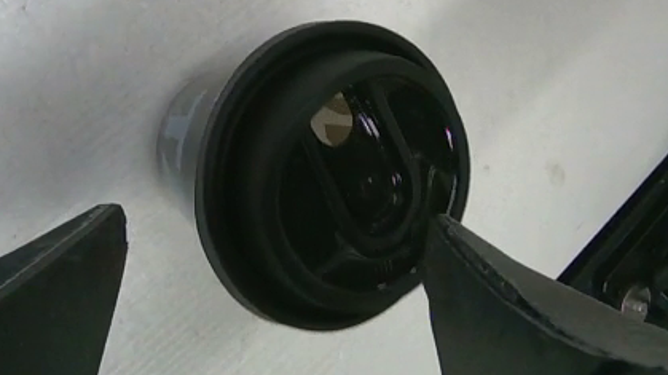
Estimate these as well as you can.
Distance, please: fingertips to the black lid @ [330, 161].
26 mm
